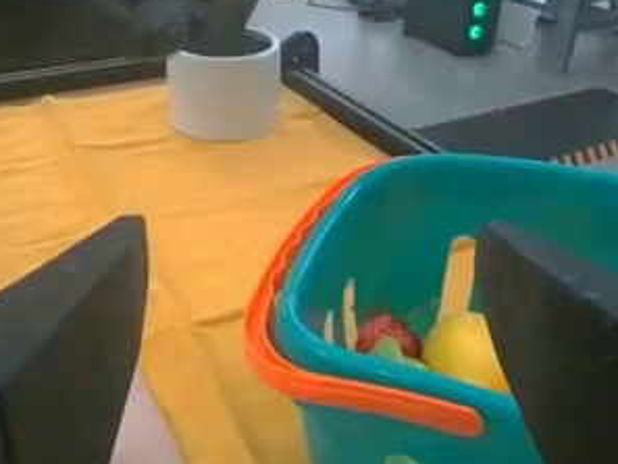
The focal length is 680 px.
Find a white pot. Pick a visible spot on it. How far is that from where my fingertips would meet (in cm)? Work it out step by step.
Where the fingertips would meet: pixel (320, 259), depth ≈ 10.9 cm
White pot: pixel (223, 88), depth ≈ 54.6 cm
Ahead = object depth - fingertip depth = 54.6 - 10.9 = 43.7 cm
Right of the fingertips ≈ -3.5 cm
Down from the fingertips ≈ -6.3 cm
Distance = √(ahead² + right² + down²) = √(43.7² + (-3.5)² + (-6.3)²) = 44.3 cm
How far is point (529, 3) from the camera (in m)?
3.588
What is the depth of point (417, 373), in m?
0.200
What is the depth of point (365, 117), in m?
0.580
